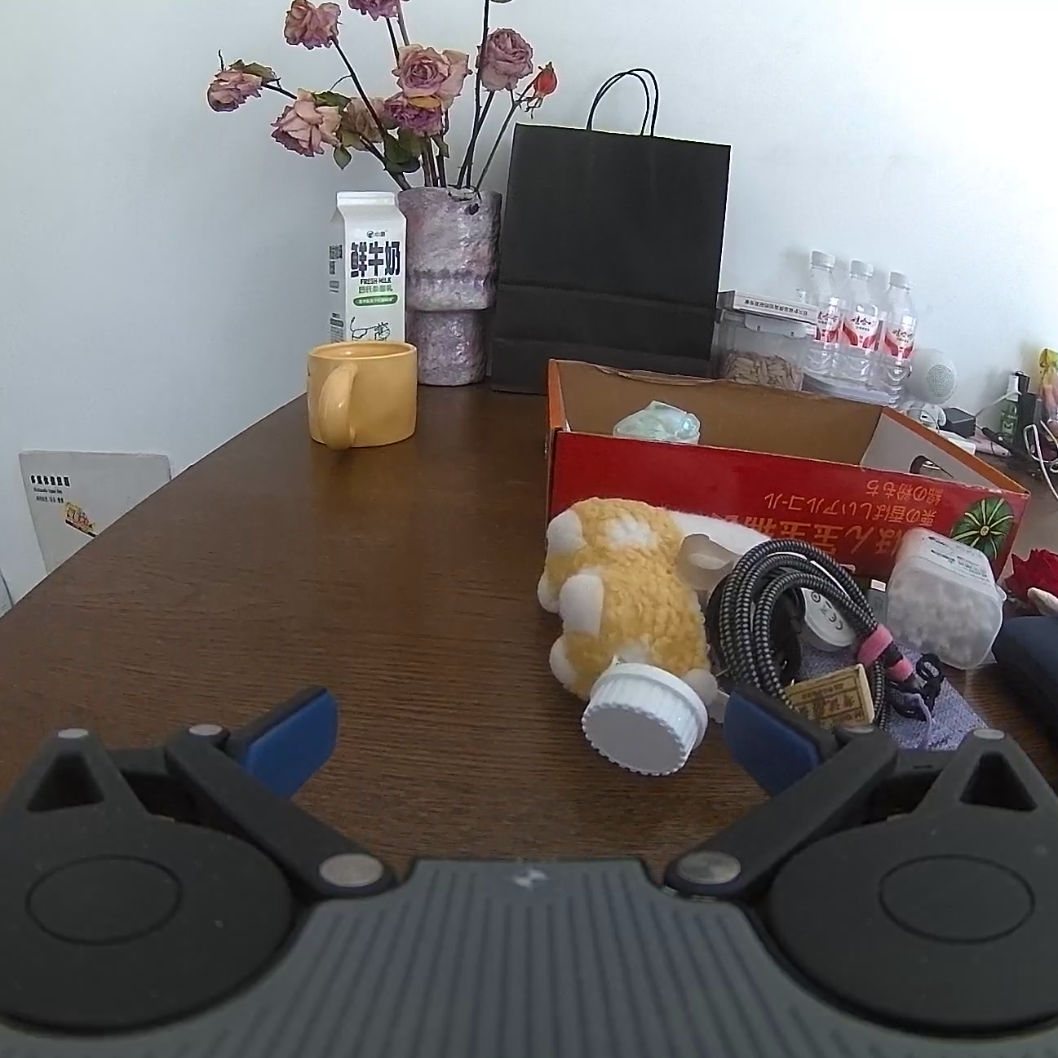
Question: Measuring x from the photo's centre, increasing to the right, is the yellow mug's horizontal error positive or negative?
Answer: Negative.

Question: If the photo were cut vertically halfway between the white ribbed lid and the yellow mug, would the yellow mug be on the left or right piece?
Answer: Left.

Question: If the true camera distance of the yellow mug were mistakenly recorded as the distance of the yellow fluffy toy, would the recorded value for the yellow fluffy toy be too high or too low?
Answer: Too high.

